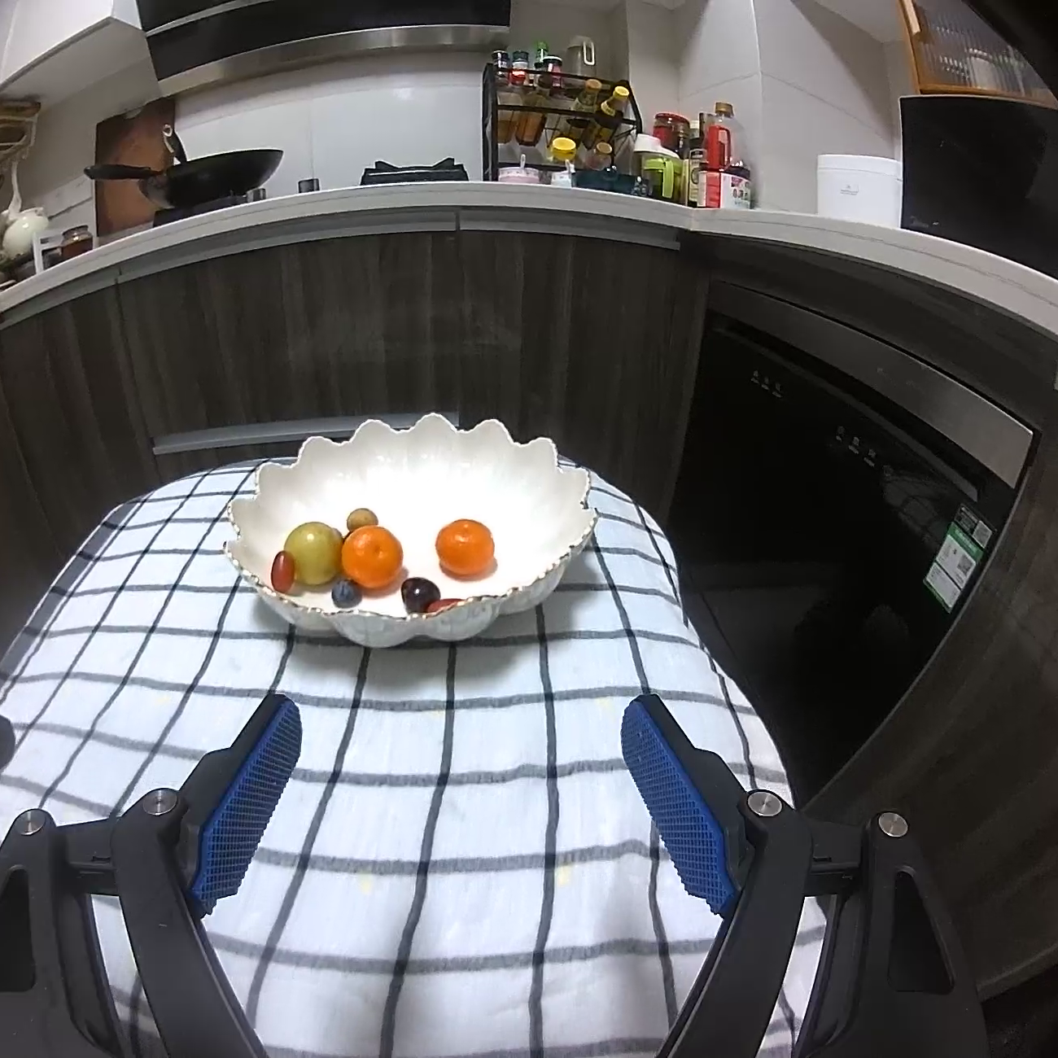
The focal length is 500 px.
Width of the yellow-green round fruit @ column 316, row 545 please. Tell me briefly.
Maybe 38 mm.
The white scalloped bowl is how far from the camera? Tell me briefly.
Maybe 486 mm.
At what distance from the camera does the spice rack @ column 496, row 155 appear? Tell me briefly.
About 809 mm from the camera.
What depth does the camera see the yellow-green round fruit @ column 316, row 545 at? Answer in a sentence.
I'd estimate 360 mm.
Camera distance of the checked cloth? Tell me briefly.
Approximately 207 mm.
